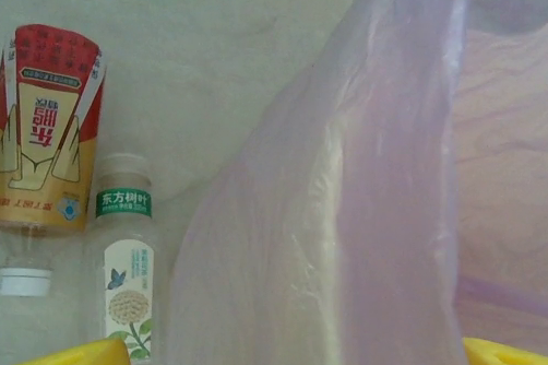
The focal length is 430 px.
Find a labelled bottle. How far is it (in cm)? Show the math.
Pixel: (44, 126)
Endpoints: (20, 295), (57, 29)
Span in pixels = √((57 − 20)² + (295 − 29)²) = 269 px
Real span ≈ 18.1 cm
Depth = focal length × real span / span in pixels = 430 × 18.1 / 269 = 28.9 cm
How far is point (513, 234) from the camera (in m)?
0.284
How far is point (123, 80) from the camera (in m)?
0.375
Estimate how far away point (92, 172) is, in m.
0.307
